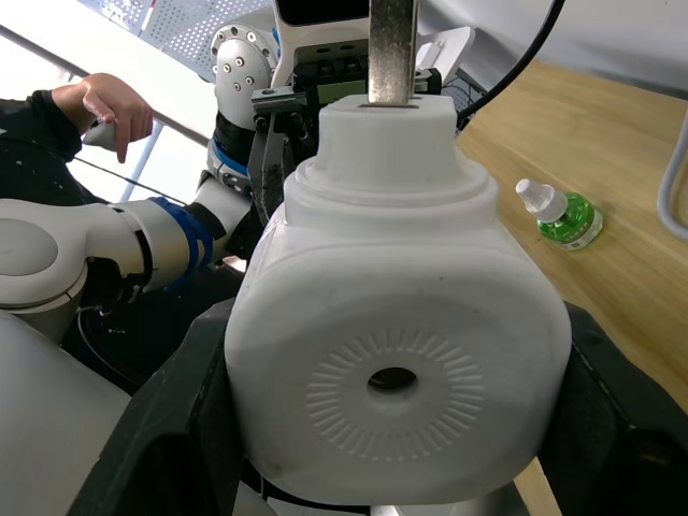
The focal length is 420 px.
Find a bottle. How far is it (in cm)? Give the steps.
Position in the image: (570, 220)
Endpoints: (540, 228), (573, 193)
Apparent size = √((573 - 540)² + (228 - 193)²) = 48 px
True size ≈ 4.0 cm
Depth = focal length · true size / apparent size = 420 · 4.0 / 48 = 35.0 cm
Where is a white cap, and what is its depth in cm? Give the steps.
Position in the image: (545, 201)
Endpoints: (531, 212), (549, 185)
Apparent size = √((549 - 531)² + (212 - 185)²) = 32 px
True size ≈ 2.6 cm
Depth = focal length · true size / apparent size = 420 · 2.6 / 32 = 34.1 cm
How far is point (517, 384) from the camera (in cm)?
6.9
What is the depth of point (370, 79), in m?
0.072
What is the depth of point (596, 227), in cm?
35.5
